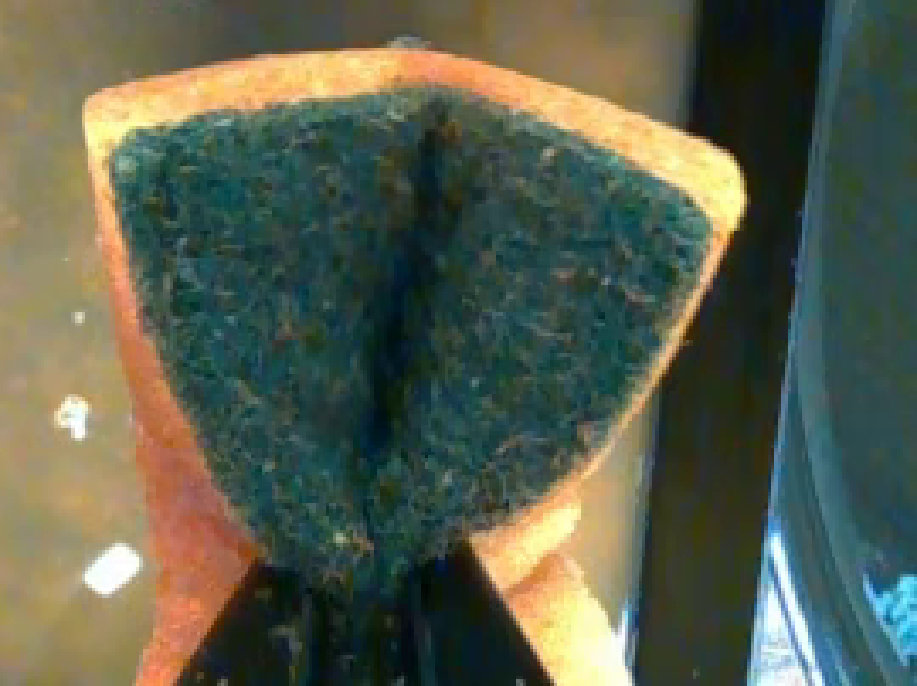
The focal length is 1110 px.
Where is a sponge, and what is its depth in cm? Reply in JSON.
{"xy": [416, 239], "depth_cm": 8.9}
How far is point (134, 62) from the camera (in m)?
0.19
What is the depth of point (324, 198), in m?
0.09
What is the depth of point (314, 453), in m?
0.08
